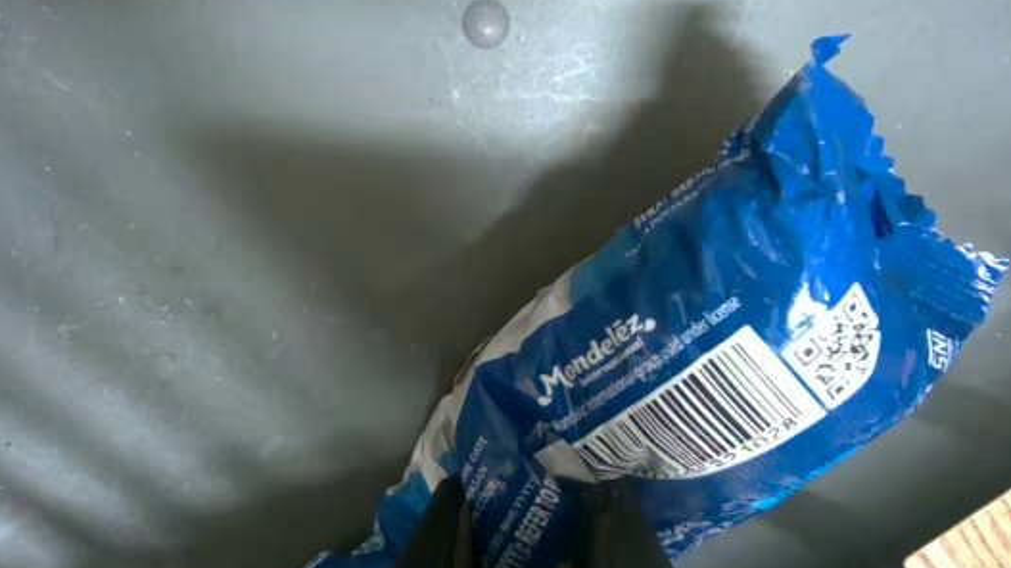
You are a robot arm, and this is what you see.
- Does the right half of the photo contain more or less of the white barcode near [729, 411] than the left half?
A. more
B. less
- A
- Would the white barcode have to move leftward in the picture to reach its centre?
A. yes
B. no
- A
